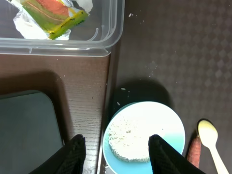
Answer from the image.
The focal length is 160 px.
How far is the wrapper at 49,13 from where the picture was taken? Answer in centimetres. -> 18.1 cm
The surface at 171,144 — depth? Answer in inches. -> 9.7 in
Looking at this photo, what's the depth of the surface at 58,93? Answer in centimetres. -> 24.0 cm
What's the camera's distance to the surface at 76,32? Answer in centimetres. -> 22.8 cm
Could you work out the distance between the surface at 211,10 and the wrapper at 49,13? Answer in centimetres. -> 25.0 cm
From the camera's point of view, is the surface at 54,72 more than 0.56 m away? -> nope
